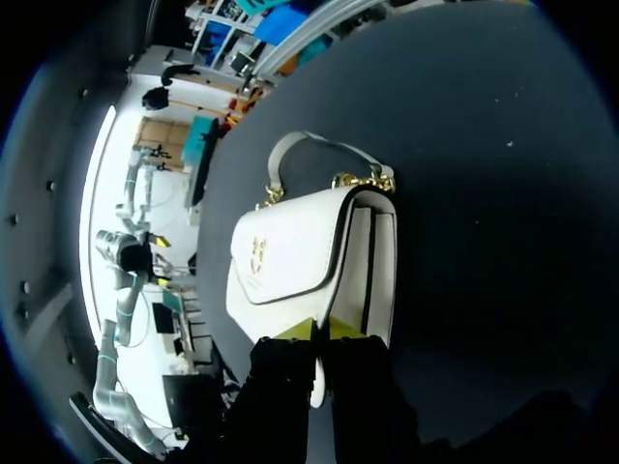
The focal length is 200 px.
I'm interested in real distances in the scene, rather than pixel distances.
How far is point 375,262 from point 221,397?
1829 millimetres

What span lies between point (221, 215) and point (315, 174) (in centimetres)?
38.7

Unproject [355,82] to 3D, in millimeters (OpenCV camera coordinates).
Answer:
(41, -182, 183)

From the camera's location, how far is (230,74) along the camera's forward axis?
2330 millimetres

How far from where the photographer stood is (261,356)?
7.1 centimetres

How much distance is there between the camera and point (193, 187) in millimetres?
1315

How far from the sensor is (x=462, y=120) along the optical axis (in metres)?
0.10

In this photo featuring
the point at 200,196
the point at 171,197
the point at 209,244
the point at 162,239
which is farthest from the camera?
the point at 171,197

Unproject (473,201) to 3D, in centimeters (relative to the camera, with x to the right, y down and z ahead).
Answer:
(9.6, -2.4, 10.1)

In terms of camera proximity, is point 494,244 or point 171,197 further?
point 171,197

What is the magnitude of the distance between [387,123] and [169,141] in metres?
3.50

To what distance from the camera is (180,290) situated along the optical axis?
1.81 metres

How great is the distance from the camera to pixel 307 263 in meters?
0.12

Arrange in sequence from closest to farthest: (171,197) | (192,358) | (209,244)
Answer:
1. (209,244)
2. (192,358)
3. (171,197)

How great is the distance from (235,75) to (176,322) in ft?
14.12

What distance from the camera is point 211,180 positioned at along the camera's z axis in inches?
27.99

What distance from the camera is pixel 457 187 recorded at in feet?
0.36

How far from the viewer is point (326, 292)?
108 millimetres

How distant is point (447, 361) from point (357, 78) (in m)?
0.28

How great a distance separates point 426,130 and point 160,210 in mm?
3342

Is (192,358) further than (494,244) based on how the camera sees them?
Yes

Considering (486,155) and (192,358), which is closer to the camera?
(486,155)

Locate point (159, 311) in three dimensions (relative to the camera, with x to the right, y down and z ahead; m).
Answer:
(-2.600, 1.159, 2.414)
